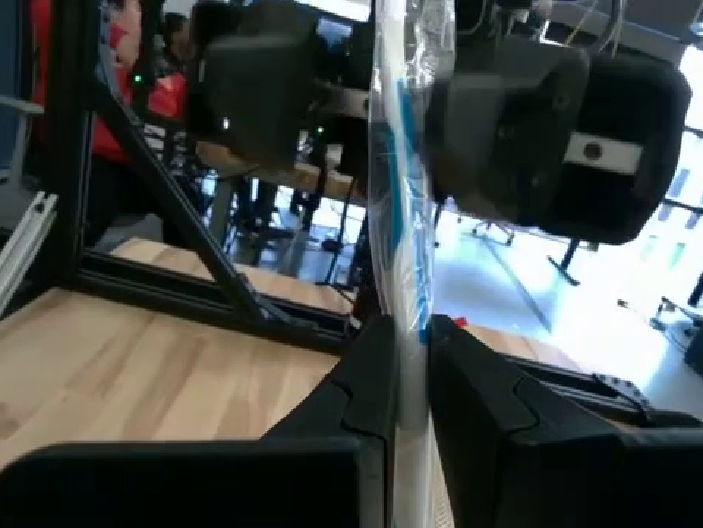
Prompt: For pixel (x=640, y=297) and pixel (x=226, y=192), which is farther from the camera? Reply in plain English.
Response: Pixel (x=640, y=297), I'd say.

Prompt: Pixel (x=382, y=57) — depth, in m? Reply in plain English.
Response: It's 0.12 meters away.

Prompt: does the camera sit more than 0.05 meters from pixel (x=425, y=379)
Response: Yes

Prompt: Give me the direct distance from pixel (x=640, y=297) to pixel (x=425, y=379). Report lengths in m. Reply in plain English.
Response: Close to 4.39 meters.

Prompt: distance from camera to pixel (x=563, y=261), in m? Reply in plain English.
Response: Estimated at 4.21 meters.

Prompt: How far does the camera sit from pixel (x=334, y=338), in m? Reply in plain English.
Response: It's roughly 0.56 meters from the lens.

